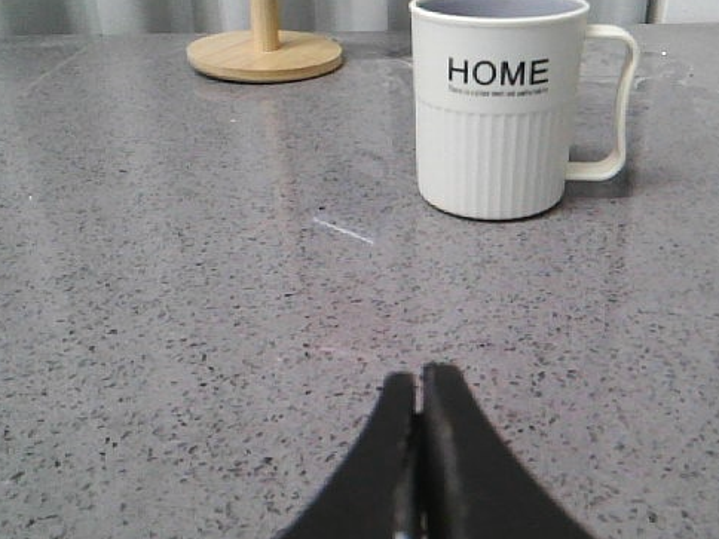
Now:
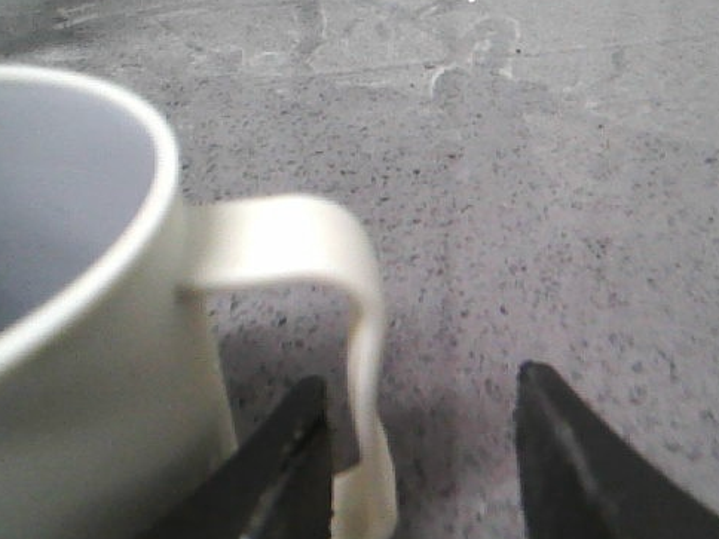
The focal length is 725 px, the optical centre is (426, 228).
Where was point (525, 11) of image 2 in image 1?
[698, 60]
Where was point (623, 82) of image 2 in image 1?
out of view
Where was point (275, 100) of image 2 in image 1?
hidden
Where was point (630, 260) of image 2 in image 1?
out of view
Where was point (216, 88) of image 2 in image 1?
hidden
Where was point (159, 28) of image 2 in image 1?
hidden
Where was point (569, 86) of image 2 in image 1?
out of view
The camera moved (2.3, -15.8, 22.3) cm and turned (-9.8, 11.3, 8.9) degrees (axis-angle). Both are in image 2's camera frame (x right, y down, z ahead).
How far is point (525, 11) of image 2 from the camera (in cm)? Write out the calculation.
In image 1: (698, 60)
Lens distortion: small
Corrected for the turn = (698, 60) rotated by (9.8, -11.3, -8.9) degrees = (517, -96)
Parallax in y = -96 - 11 = -107 px
Pixels from centre = -96 - 228 = -324 px
Depth = (focal length · move down - pixels from centre · move ahead) / parallax = (725 · (-15.8) - (-324) · 22.3) / (-107) = (-11455 - (-7225.2)) / (-107) = -4229.8 / (-107) = 39.5 cm
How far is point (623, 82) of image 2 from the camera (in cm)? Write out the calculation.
In image 1: out of view, so can't triangulate
Estimated depth ≈ 32.7 cm
